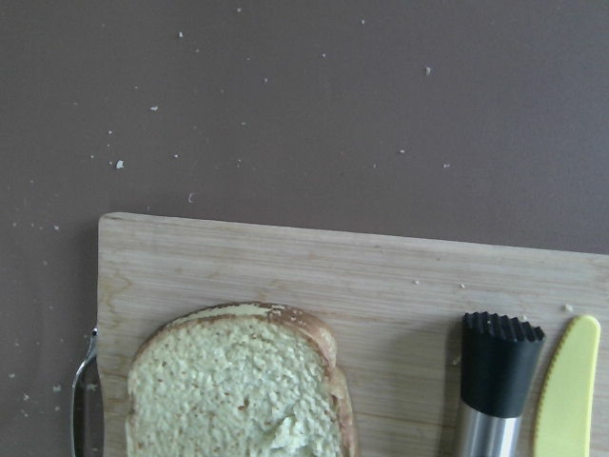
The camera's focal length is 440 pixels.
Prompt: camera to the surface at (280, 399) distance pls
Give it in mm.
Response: 205

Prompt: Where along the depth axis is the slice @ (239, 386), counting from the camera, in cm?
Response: 20.8

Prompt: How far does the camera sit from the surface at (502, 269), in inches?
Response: 7.7

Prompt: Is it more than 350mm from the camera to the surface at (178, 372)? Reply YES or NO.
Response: NO.

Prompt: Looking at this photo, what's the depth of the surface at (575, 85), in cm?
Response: 19.8

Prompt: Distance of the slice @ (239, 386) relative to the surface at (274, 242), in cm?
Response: 7.0

